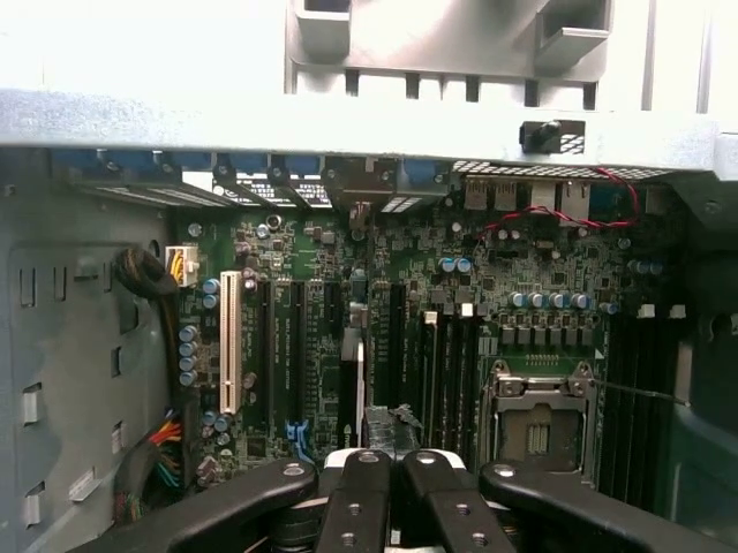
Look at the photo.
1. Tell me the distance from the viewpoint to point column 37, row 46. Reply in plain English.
0.282 m from the camera.
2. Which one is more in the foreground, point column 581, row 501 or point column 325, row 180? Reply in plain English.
Point column 581, row 501 is nearer.
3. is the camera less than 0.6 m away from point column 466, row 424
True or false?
True.
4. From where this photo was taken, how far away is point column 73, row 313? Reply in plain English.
Depth: 0.188 m.
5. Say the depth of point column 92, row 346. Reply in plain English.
About 0.203 m.
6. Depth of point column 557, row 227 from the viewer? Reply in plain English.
Maybe 0.286 m.
